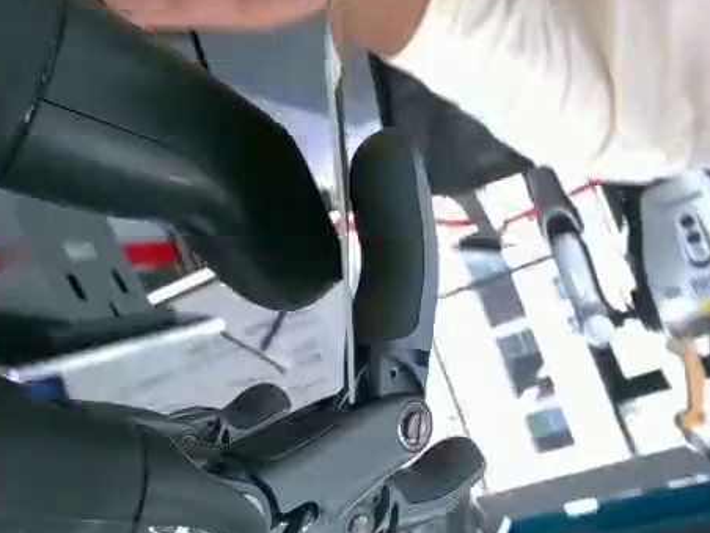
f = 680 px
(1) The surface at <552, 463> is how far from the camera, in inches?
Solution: About 174.4 inches.
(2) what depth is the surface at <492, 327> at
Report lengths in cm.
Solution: About 463.4 centimeters.
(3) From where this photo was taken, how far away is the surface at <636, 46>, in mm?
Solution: About 595 millimeters.
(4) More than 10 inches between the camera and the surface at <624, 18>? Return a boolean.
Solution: True
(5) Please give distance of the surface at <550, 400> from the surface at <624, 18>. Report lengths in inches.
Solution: About 164.9 inches.
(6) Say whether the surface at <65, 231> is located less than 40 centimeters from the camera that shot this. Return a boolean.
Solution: False
